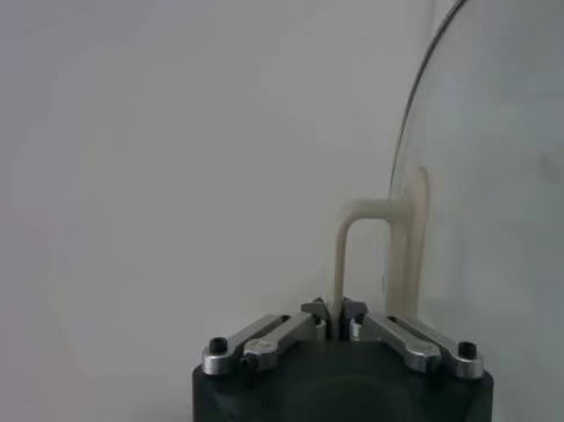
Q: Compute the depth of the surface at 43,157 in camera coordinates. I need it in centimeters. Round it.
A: 53 centimeters.
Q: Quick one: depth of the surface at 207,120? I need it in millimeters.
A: 498 millimeters.
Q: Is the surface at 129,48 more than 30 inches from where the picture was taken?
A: No.
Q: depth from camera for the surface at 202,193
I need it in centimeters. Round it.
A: 53 centimeters.
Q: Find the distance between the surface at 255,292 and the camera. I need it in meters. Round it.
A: 0.59 meters.
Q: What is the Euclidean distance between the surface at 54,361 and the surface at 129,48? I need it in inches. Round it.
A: 20 inches.
